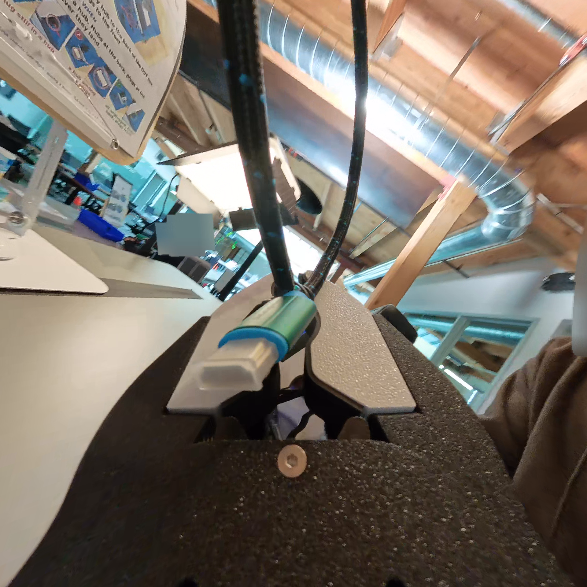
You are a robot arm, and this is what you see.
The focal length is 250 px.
Question: hey which is further back, the spot at [456, 203] or the spot at [548, 414]
Answer in a sentence.
Answer: Of the spot at [456, 203] and the spot at [548, 414], the camera is farther from the spot at [456, 203].

Question: Depth of the spot at [381, 125] from the viewer? Answer in a sentence.
Answer: The distance from the camera to the spot at [381, 125] is 1.7 m.

Question: checking depth order, the spot at [492, 391] or the spot at [305, 69] nearer the camera? Answer in a sentence.
Answer: For the spot at [492, 391] versus the spot at [305, 69], closer to the camera is the spot at [305, 69].

